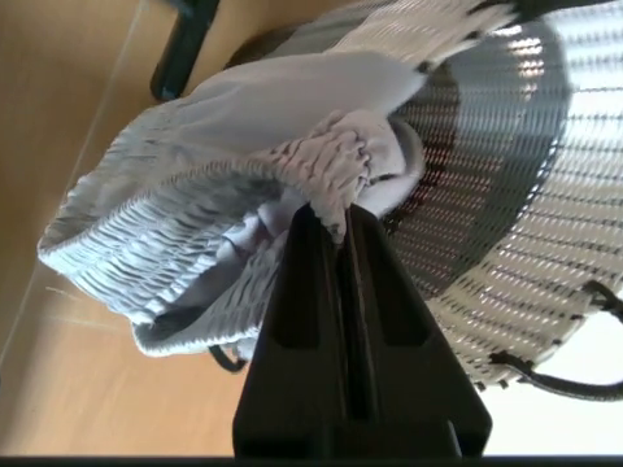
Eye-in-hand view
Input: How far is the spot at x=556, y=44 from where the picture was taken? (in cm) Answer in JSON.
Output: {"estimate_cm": 50}
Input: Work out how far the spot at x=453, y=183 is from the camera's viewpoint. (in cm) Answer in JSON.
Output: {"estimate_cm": 65}
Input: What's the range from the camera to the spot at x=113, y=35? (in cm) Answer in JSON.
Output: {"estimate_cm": 49}
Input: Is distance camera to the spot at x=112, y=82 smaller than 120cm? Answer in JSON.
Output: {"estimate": true}
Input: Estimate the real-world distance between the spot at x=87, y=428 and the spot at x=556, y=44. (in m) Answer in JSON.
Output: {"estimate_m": 0.84}
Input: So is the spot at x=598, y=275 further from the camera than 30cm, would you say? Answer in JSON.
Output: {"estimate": true}
